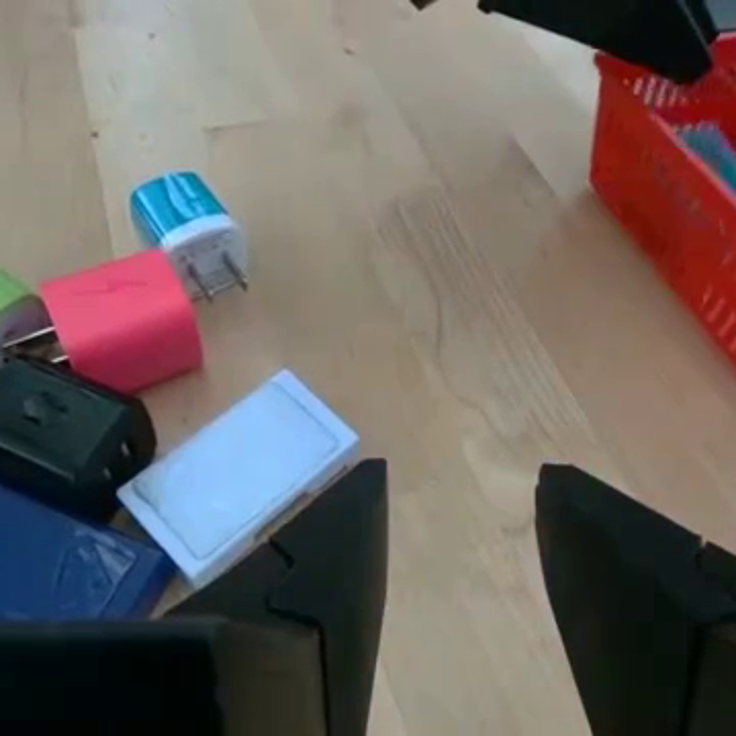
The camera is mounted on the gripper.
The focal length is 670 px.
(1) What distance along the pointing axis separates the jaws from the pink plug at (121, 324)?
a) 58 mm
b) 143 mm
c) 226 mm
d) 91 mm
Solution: d)
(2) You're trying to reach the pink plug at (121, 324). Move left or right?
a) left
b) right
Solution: a)
